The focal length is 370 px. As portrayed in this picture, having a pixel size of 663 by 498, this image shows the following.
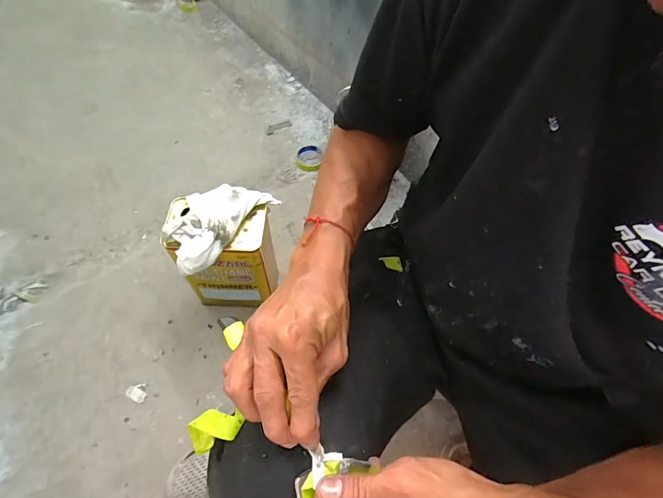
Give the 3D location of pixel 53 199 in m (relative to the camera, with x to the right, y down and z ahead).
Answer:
(-0.741, -0.133, 0.990)

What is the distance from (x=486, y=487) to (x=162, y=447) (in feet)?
2.120

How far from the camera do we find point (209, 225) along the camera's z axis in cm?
59.7

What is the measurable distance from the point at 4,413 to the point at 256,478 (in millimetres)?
725

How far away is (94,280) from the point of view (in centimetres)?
84.8

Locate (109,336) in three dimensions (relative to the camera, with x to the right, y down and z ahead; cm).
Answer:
(-47.0, 18.5, 78.6)

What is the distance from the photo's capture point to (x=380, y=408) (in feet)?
1.053

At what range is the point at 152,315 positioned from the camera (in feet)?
2.642

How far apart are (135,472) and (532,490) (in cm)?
68.7

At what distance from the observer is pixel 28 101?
45.64 inches

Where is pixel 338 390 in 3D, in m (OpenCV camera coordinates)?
(0.005, 0.112, 0.296)

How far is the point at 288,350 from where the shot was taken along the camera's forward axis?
9.88 inches

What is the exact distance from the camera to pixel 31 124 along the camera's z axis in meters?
1.104

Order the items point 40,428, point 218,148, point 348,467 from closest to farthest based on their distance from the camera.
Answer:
point 348,467 < point 40,428 < point 218,148

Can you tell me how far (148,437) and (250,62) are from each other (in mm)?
1134

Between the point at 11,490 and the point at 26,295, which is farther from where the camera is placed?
the point at 26,295

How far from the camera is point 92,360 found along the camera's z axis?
2.483ft

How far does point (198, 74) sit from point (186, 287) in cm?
79.3

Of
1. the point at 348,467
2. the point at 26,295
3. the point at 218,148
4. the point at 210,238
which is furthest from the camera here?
the point at 218,148

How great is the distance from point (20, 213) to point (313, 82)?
874 millimetres

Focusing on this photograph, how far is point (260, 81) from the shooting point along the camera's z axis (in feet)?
4.089

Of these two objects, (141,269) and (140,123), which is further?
(140,123)
